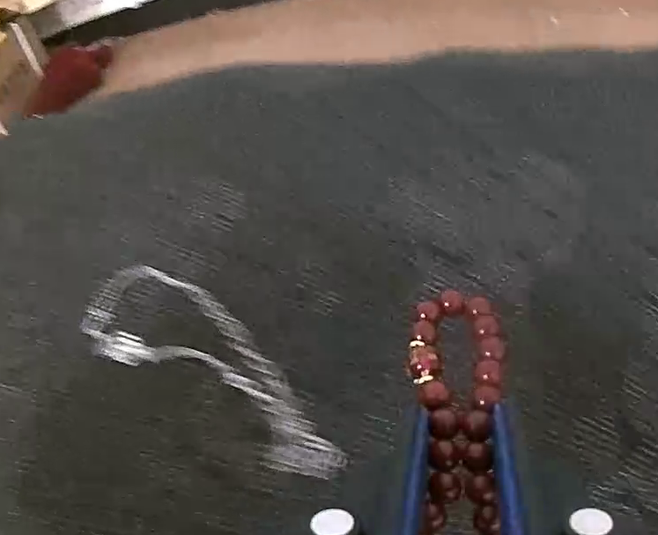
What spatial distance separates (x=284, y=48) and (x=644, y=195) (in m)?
1.176

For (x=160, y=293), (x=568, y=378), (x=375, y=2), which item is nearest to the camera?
(x=568, y=378)

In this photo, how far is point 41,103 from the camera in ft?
4.409

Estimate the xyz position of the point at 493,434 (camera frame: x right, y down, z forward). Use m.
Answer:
(0.033, 0.034, 0.103)

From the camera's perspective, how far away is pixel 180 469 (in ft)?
0.633

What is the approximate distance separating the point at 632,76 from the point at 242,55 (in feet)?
3.797

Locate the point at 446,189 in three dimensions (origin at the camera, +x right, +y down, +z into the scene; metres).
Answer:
(0.052, -0.035, 0.241)

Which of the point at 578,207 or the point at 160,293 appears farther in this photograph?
the point at 160,293

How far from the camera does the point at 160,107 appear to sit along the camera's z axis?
1.143ft

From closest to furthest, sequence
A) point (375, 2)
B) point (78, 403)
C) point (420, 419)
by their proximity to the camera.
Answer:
point (420, 419), point (78, 403), point (375, 2)

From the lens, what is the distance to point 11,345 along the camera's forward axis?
0.257 m

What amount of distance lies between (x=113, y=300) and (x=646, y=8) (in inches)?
53.66

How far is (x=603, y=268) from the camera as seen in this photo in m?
0.197

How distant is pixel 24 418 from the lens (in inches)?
8.95

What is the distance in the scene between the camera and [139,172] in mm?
309

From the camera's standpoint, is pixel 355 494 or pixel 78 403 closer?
pixel 355 494

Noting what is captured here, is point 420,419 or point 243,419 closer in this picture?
point 420,419

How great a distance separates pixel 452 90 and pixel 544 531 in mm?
258

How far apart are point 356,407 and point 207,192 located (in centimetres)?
14.6

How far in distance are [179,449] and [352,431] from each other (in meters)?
0.070

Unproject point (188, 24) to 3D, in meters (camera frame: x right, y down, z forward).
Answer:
(-0.458, -0.718, 1.485)

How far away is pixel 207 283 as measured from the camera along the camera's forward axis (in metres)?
0.242

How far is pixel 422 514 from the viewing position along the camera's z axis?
9.5 cm
